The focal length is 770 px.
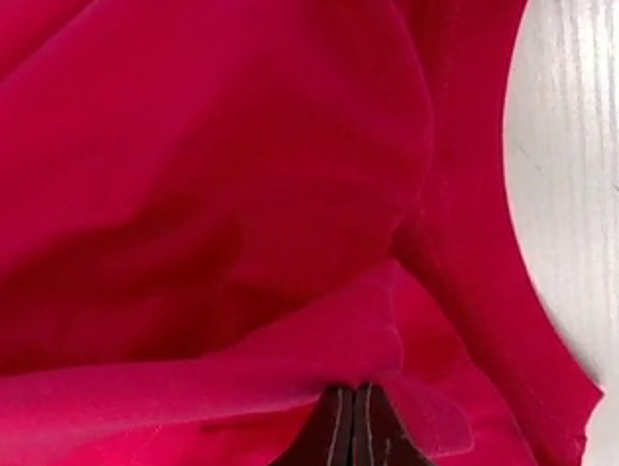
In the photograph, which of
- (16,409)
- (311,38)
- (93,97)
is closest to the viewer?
(311,38)

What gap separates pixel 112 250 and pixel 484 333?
12.5cm

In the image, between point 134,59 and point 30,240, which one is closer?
point 134,59

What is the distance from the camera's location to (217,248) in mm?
248

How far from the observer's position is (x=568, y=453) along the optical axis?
251 mm

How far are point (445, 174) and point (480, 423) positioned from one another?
0.275 feet

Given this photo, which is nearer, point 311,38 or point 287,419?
point 311,38

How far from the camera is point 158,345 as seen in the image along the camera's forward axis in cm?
26.2

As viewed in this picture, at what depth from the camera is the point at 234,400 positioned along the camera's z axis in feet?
0.72

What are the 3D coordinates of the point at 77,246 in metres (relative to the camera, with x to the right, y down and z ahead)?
(-0.077, 0.005, 0.261)

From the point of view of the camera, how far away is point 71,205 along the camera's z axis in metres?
0.26

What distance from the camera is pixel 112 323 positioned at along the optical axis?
265 mm

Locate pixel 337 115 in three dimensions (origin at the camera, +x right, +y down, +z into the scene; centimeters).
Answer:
(0.8, -3.3, 22.3)

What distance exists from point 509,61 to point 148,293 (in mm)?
136

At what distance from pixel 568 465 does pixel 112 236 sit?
6.77 inches

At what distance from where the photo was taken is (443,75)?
219 millimetres

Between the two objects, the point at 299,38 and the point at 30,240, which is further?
the point at 30,240

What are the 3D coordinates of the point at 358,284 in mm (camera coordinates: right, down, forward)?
(15, 16, 235)

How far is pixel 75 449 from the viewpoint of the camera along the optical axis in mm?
272

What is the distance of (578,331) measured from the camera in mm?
250

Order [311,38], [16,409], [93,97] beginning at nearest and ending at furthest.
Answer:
[311,38], [93,97], [16,409]

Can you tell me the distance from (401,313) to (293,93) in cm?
7.4
